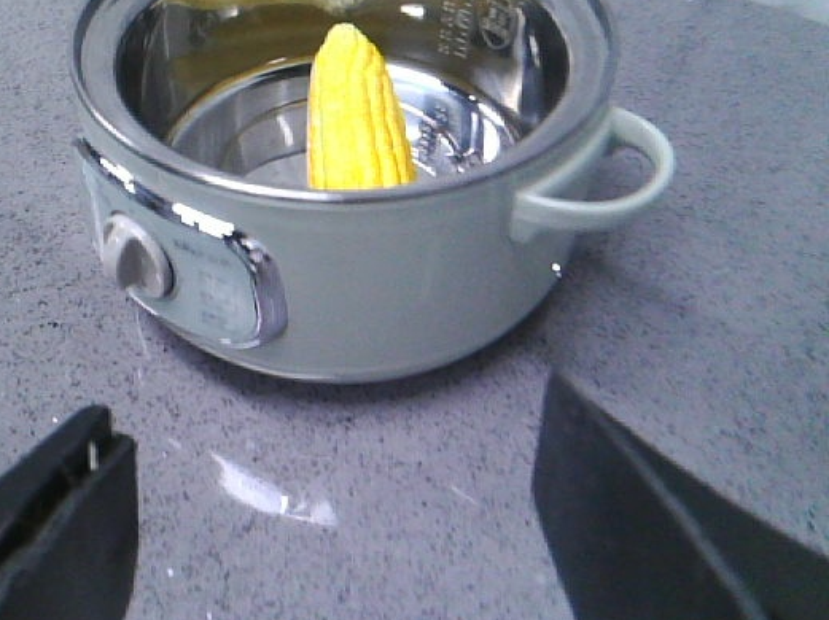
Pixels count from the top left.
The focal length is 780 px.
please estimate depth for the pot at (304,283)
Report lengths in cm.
30.0
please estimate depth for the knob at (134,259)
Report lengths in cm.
32.2
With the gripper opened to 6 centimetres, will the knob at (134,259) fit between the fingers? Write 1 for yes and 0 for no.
1
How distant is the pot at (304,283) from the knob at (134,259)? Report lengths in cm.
7.4
